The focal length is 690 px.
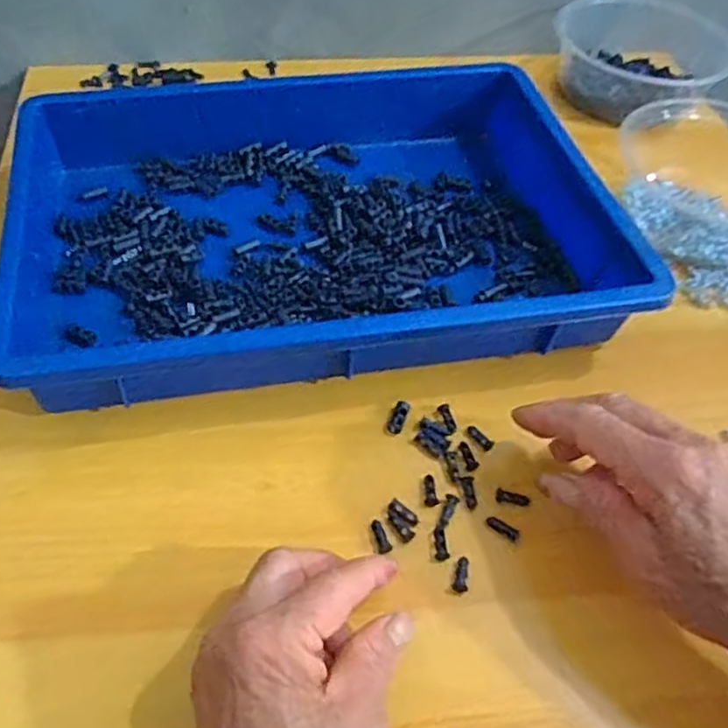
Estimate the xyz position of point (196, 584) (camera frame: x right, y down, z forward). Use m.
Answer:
(-0.081, 0.105, 0.331)

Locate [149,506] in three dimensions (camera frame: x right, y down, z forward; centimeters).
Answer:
(-11.1, 7.3, 35.2)

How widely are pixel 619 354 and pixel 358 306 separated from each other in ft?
0.54

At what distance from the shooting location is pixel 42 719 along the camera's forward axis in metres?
0.29

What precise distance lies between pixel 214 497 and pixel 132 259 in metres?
0.17

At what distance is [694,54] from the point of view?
0.63m

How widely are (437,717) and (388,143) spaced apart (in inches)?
15.38

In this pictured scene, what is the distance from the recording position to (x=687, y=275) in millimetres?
483

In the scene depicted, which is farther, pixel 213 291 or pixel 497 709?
pixel 213 291

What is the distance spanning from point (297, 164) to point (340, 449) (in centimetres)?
23.5

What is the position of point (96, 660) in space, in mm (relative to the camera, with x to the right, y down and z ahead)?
(-119, 132, 304)

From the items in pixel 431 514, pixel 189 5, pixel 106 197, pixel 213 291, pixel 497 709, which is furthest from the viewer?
pixel 189 5

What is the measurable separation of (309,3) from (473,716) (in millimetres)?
539

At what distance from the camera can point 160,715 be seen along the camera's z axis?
11.70 inches

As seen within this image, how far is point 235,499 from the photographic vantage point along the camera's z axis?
1.181ft

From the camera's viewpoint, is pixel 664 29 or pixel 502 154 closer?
pixel 502 154

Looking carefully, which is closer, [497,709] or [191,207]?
[497,709]

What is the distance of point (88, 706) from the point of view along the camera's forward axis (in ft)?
0.96

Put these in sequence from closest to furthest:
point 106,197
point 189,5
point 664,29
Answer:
point 106,197 → point 189,5 → point 664,29

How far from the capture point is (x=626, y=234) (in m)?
0.42

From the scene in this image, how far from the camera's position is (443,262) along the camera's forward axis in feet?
1.52

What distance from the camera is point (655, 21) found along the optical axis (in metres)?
0.64

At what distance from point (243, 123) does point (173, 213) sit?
0.324ft
